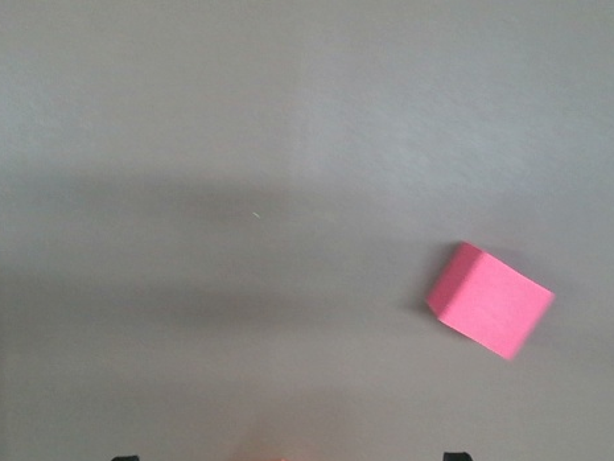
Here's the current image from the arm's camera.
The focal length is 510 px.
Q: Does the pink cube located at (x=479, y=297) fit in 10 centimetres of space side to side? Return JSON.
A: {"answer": true}
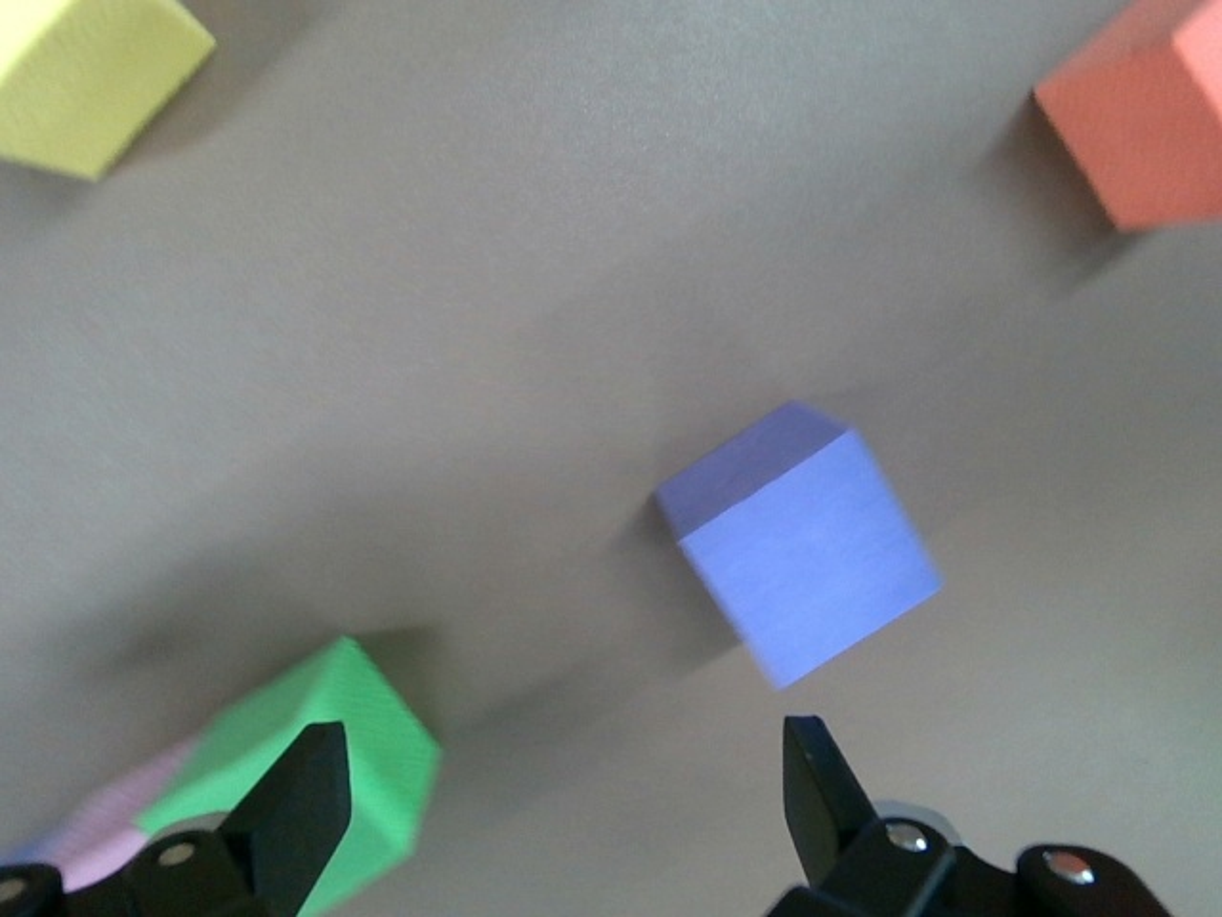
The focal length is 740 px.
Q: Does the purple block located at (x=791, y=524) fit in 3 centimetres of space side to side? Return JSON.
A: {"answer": false}
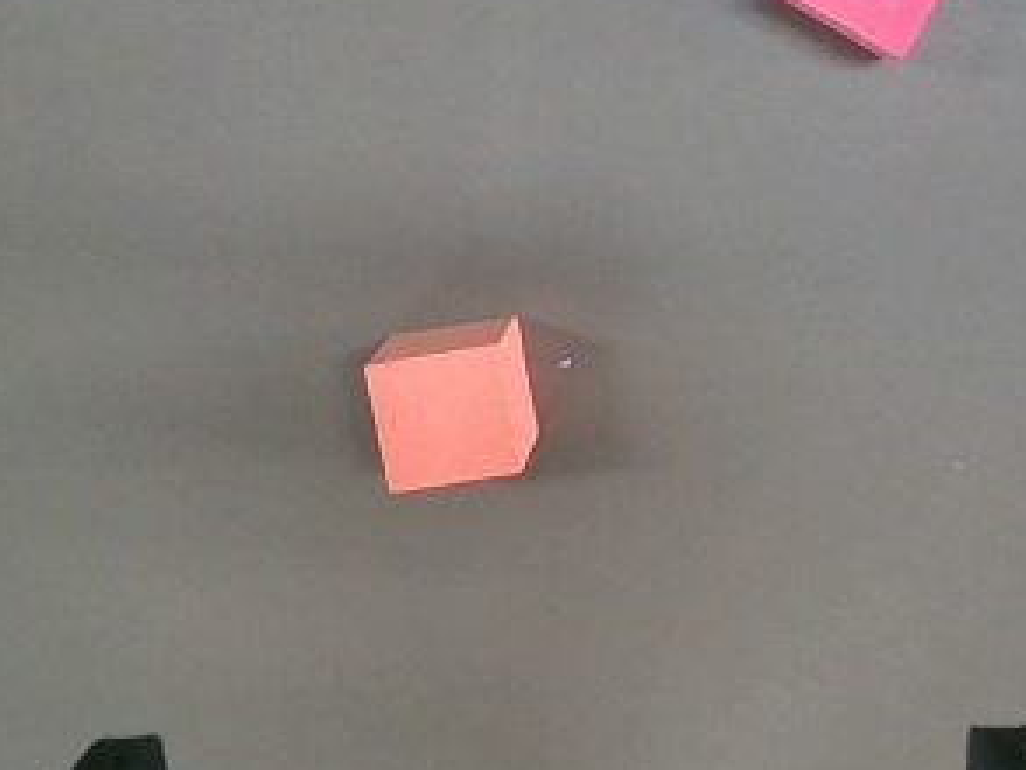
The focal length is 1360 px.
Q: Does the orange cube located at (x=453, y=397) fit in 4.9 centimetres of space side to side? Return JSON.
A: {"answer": false}
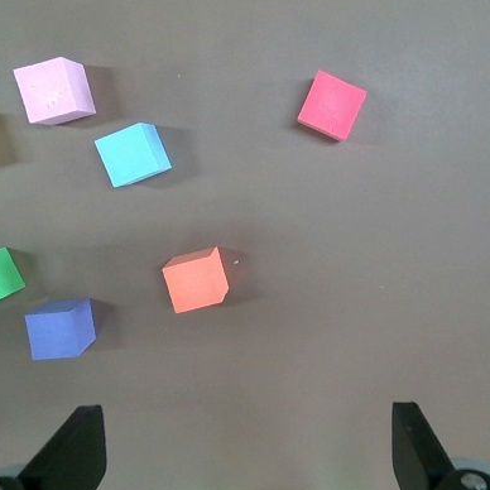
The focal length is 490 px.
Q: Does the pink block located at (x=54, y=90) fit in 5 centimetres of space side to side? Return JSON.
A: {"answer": false}
